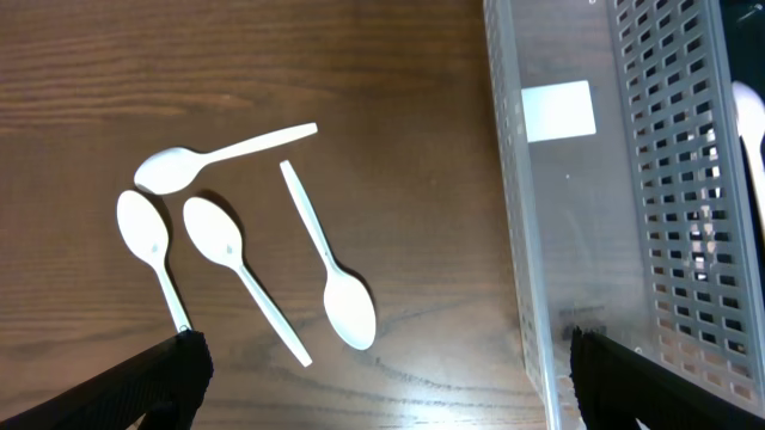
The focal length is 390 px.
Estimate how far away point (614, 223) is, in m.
0.314
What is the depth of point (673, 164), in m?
0.268
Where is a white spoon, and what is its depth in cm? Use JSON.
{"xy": [139, 220], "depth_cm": 32.9}
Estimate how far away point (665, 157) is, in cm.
27.6
